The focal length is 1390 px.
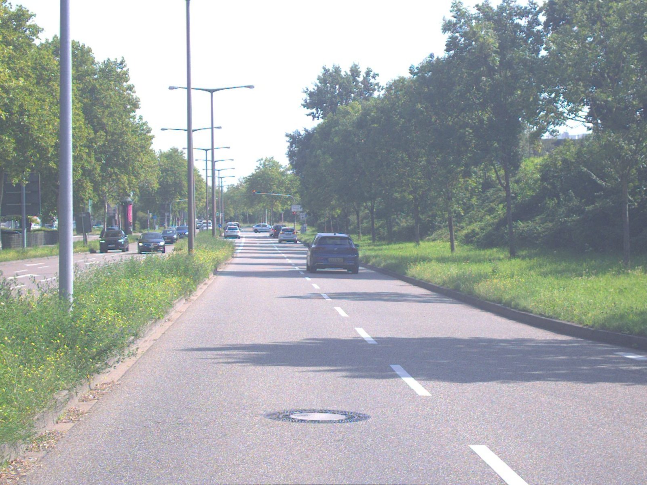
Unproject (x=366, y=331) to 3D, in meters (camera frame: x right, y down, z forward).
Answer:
(0.66, 1.35, 21.13)

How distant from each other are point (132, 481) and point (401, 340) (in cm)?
1129

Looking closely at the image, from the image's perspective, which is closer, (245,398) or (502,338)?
(245,398)

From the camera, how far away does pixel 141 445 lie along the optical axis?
32.1ft

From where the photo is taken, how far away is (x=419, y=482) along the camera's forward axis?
8451 mm

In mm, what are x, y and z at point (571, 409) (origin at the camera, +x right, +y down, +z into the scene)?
(2166, 1452, 12134)

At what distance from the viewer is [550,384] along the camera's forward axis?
1423 cm

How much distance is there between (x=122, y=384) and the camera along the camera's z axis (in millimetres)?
13465

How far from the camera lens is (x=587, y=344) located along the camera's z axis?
19659mm

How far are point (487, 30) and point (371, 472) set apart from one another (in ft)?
128

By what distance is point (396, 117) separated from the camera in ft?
212

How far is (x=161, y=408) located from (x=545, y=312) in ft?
43.1

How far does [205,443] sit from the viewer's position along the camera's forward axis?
32.8 ft

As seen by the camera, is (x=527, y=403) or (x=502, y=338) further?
(x=502, y=338)

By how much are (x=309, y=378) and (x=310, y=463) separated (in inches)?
205

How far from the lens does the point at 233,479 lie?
8416 millimetres

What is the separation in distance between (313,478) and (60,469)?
5.35 ft

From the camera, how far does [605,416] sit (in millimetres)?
11743

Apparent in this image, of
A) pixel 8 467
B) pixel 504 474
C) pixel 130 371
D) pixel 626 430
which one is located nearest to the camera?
pixel 8 467

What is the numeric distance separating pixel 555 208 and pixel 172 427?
180 feet

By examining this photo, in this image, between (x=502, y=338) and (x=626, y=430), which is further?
(x=502, y=338)

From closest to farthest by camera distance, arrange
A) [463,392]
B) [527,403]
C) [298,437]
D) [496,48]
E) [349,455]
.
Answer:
[349,455], [298,437], [527,403], [463,392], [496,48]

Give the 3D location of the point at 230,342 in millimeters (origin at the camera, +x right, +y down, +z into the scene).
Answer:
(-1258, 1350, 18717)
